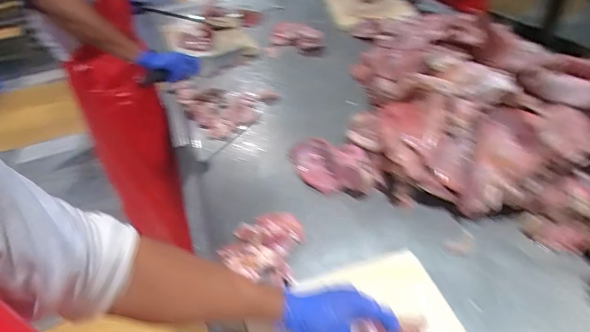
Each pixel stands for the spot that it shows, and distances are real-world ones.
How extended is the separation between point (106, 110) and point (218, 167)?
0.520 metres

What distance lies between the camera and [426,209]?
749mm

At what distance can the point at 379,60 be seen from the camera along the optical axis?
45.90 inches

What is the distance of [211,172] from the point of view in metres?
0.878

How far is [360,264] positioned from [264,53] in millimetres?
931

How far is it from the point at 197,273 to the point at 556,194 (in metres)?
0.663

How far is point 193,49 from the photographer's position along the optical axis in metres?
1.347

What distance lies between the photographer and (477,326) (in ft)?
1.901

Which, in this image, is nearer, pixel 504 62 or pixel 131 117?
pixel 504 62

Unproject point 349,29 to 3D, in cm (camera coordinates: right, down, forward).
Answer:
(22.0, -55.6, 148.3)

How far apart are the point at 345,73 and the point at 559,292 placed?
0.876m

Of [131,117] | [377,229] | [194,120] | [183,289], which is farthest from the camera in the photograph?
[131,117]

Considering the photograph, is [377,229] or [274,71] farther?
[274,71]

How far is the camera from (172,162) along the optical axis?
3.836 feet

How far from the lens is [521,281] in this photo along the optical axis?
2.024 feet

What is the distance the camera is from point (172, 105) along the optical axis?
42.83 inches

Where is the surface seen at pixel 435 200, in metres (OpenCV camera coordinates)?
(0.284, 0.069, 0.746)

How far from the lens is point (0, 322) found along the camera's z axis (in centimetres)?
21.3

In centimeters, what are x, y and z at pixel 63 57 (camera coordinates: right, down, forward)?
(-68.8, -32.1, 106.4)

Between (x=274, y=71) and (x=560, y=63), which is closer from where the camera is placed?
(x=560, y=63)

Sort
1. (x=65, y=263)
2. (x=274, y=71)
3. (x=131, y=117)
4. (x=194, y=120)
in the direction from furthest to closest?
(x=274, y=71)
(x=131, y=117)
(x=194, y=120)
(x=65, y=263)

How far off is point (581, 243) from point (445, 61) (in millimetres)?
456

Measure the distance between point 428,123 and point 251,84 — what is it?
24.20 inches
